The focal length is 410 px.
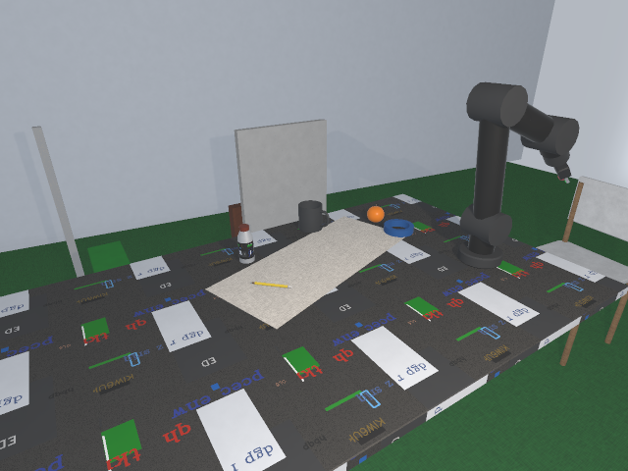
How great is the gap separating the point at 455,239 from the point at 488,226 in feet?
0.791

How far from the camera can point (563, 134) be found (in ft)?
3.627

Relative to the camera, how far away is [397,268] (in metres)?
1.230

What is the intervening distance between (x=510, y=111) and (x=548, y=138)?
0.190 m

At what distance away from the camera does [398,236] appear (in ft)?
4.655

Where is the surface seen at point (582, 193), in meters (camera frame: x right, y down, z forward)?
(1.471, -0.229, 2.243)

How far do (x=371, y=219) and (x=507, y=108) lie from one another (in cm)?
63.0

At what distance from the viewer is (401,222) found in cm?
148.8

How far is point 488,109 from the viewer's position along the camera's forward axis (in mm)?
1023

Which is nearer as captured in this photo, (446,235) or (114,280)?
(114,280)

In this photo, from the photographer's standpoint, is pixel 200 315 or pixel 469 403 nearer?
pixel 200 315

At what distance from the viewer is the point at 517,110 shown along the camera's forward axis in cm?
102.2

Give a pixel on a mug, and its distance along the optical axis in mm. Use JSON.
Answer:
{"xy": [311, 217], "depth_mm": 1433}

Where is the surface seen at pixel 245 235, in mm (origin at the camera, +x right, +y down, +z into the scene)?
(-205, -1, 1230)

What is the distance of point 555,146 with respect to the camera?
3.636 feet

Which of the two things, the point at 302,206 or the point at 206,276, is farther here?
the point at 302,206

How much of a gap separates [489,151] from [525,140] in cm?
18.3

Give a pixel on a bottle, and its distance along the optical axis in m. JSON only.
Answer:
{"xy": [245, 244], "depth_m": 1.237}

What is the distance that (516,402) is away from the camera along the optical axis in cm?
191.0
